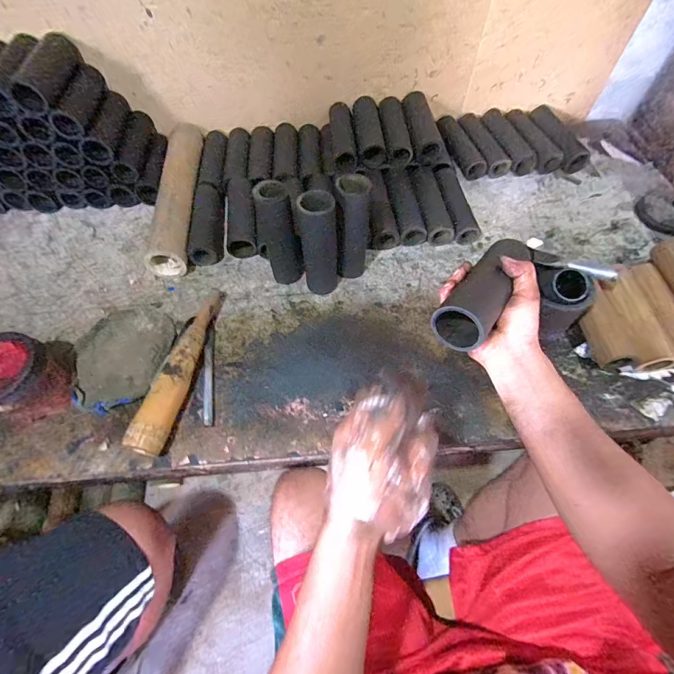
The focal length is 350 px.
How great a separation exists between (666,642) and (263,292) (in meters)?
0.634

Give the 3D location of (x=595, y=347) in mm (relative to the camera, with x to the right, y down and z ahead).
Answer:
(413, 17, 563)

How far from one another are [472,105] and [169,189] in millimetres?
705

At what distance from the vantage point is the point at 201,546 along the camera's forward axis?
35.06 inches

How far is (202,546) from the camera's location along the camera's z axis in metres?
0.892

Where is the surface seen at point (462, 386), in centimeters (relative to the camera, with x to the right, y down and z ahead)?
(19.5, 7.6, 54.6)

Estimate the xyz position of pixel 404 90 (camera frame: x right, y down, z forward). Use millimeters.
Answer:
(149, -546, 778)

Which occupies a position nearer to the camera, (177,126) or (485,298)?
(485,298)

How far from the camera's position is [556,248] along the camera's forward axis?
2.261 feet

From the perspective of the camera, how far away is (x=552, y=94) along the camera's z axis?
80.5cm

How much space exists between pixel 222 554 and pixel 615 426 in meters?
0.894

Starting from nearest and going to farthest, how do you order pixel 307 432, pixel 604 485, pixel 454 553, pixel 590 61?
pixel 604 485 < pixel 307 432 < pixel 454 553 < pixel 590 61

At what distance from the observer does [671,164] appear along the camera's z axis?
759 millimetres

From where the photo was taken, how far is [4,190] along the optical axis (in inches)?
28.75

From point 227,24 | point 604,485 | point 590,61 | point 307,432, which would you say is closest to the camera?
point 604,485

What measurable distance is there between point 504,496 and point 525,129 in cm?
77.6

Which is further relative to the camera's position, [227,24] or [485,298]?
[227,24]

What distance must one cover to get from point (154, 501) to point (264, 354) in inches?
24.64

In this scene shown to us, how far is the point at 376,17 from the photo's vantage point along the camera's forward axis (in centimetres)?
66.8

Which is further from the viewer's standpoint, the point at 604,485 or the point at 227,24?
the point at 227,24

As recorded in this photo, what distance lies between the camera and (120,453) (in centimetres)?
49.4

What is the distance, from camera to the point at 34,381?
503 millimetres

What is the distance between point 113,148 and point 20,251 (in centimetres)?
28.1
